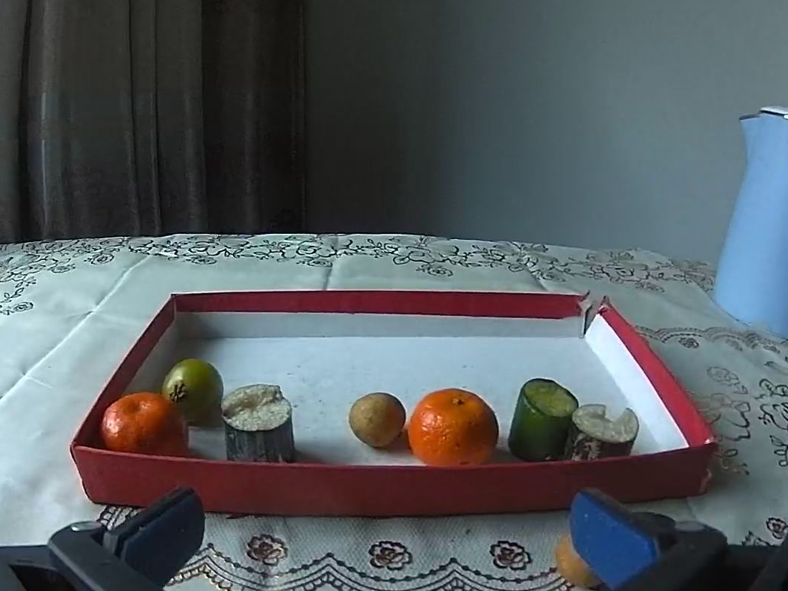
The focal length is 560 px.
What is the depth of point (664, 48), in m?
0.864
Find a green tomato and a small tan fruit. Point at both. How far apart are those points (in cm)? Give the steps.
Green tomato: pixel (194, 382), depth ≈ 28.3 cm
Small tan fruit: pixel (376, 415), depth ≈ 27.6 cm
Offset in the image plane ≈ 9.8 cm
Depth offset = 28.3 − 27.6 = 0.7 cm
Distance = √(offset in the image plane² + depth offset²) = √(9.8² + 0.7²) = 9.8 cm
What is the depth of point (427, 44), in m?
1.071
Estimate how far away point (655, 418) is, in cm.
30.5
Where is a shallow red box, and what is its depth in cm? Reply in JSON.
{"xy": [327, 345], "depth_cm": 38.6}
